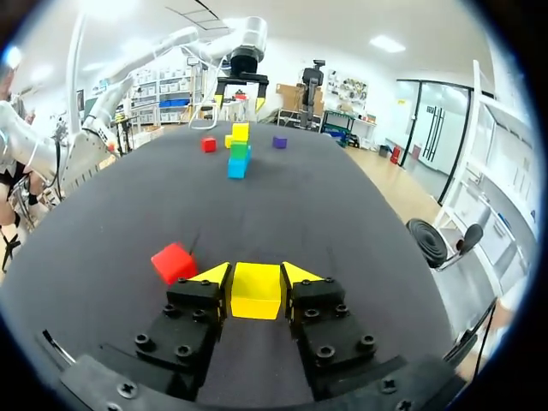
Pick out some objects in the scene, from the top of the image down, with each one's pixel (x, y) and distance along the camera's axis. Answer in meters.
1. black humanoid robot: [312, 78]; 2.117 m
2. cardboard box: [292, 96]; 3.631 m
3. blue storage bin: [179, 102]; 3.828 m
4. purple cube: [278, 142]; 0.509 m
5. red cube: [208, 145]; 0.431 m
6. green cube: [238, 149]; 0.323 m
7. blue cube: [236, 169]; 0.324 m
8. red cube: [173, 263]; 0.134 m

